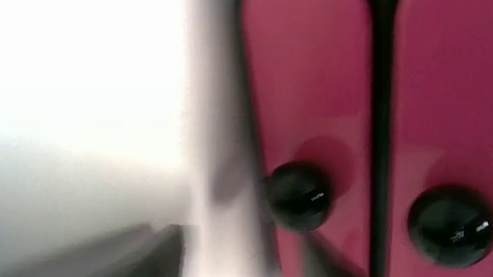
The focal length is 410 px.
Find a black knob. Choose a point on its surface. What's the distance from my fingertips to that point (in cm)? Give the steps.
Where the fingertips would meet: at (240, 234), depth: about 14.9 cm
Black knob: at (451, 220), depth: about 14.2 cm
Forward = object depth - fingertip depth = 14.2 - 14.9 = -0.7 cm
Right of the fingertips: about 7.4 cm
Down from the fingertips: about -0.6 cm
Total distance = sqrt(forward^2 + right^2 + down^2) = sqrt((-0.7)^2 + 7.4^2 + (-0.6)^2) = 7.5 cm
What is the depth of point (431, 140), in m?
0.141
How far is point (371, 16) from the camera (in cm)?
13.1
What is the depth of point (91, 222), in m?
0.129
